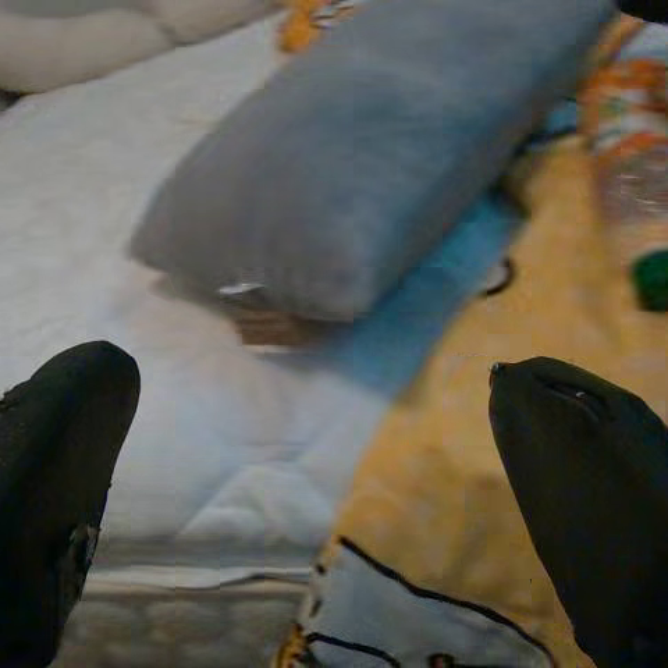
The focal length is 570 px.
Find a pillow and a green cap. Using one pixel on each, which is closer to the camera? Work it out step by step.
Pillow: at (377, 138), depth: about 34.2 cm
Green cap: at (664, 280), depth: about 28.9 cm
Comparison: 28.9 < 34.2
Closer to the camera: green cap
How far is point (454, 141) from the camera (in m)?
0.354
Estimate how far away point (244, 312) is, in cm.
38.4
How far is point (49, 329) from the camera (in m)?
0.547
